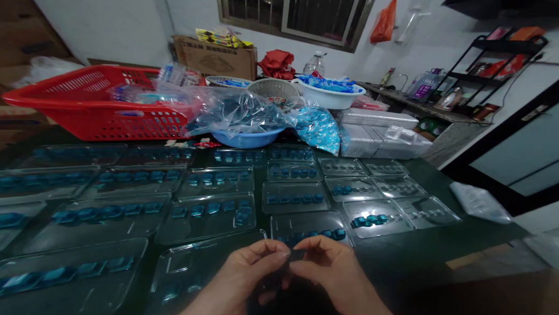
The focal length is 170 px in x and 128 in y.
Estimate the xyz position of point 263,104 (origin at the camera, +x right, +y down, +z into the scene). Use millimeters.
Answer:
(-43, -210, 527)

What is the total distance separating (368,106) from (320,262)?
81.9cm

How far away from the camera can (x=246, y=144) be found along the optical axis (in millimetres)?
538

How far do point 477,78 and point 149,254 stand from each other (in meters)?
2.13

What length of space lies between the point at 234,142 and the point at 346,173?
0.35 meters

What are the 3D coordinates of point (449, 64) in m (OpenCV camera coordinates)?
(1.402, -1.037, 1.175)

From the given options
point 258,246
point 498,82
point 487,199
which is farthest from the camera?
point 498,82

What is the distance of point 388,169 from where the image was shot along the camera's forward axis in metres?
0.54

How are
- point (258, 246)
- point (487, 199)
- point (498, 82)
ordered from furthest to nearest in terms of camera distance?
point (498, 82) → point (487, 199) → point (258, 246)

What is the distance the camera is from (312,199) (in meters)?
0.41

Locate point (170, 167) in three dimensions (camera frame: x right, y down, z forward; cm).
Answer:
(-26.1, 3.3, 48.3)

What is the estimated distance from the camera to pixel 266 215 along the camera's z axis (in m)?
0.36

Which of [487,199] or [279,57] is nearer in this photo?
[487,199]

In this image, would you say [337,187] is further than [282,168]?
No

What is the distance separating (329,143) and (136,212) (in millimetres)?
531

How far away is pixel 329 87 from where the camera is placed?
0.59 meters

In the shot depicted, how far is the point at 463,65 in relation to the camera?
1.09 m

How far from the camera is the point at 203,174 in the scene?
0.47 m

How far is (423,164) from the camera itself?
643 mm

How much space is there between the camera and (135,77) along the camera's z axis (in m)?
0.79

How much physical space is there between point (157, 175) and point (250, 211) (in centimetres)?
25.3

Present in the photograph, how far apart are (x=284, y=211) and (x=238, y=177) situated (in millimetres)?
170

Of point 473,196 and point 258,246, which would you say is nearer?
point 258,246
